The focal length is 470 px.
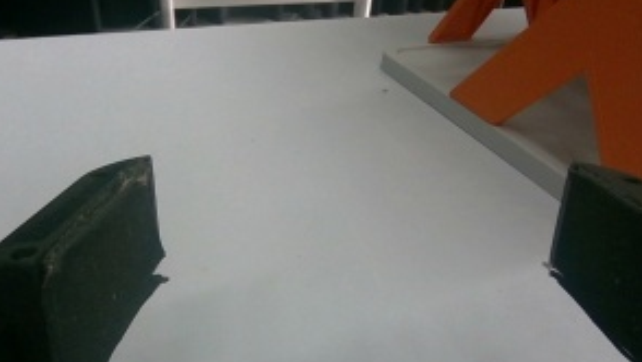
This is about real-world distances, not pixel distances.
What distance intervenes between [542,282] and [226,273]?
117 mm

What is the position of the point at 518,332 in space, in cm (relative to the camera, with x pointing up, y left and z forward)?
(-5.0, -6.6, 16.0)

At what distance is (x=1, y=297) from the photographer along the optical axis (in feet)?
0.20

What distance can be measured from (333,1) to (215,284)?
1.71m

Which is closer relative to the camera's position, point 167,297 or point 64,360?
point 64,360

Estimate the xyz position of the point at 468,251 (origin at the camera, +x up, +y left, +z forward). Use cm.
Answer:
(-2.8, -5.8, 18.9)

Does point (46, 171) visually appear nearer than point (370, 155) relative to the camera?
Yes

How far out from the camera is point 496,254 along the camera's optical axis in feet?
0.62

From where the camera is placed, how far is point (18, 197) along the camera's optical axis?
0.19 metres

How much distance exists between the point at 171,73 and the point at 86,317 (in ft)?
0.83

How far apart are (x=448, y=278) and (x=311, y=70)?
0.621 feet

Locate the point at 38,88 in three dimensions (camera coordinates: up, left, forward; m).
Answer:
(0.054, 0.163, 0.266)

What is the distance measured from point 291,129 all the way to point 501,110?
0.11m

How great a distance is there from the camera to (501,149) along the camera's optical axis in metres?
0.25

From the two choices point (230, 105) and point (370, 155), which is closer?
point (370, 155)

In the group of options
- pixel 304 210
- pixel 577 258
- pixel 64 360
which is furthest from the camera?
pixel 304 210

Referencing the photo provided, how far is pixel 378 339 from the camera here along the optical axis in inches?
6.00

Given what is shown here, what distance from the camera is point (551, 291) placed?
6.95 inches

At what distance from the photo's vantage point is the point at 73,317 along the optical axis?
67 mm

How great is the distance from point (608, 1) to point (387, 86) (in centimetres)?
14.5

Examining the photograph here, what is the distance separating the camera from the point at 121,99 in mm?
264

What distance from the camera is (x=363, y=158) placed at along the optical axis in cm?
23.8

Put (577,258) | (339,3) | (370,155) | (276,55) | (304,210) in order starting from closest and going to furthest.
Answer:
1. (577,258)
2. (304,210)
3. (370,155)
4. (276,55)
5. (339,3)
